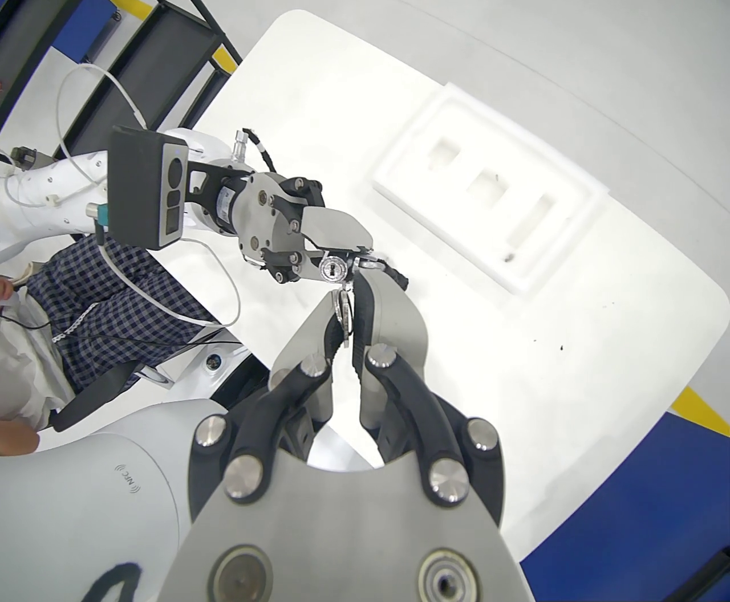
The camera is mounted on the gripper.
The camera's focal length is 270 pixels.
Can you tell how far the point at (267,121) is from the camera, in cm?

about 53.2 centimeters

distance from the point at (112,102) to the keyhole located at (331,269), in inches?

about 50.4 inches

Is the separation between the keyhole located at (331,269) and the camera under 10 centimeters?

nope

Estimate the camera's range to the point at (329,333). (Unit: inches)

about 4.1 inches

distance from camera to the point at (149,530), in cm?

about 27.9 centimeters

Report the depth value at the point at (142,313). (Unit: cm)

about 61.7 centimeters

